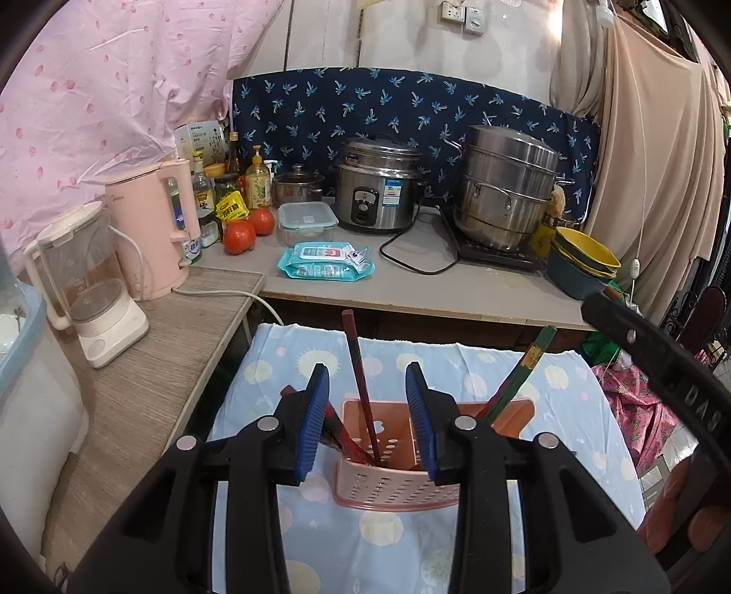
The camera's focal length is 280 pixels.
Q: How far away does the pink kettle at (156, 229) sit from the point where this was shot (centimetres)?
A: 38.6 centimetres.
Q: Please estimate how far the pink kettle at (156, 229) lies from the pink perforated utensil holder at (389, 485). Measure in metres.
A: 0.516 metres.
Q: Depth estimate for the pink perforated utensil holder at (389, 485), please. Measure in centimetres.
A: 19.5 centimetres.
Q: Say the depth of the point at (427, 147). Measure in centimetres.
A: 88.8 centimetres.
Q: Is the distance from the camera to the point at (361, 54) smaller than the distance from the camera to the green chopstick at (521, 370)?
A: No.
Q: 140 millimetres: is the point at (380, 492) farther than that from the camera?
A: Yes.
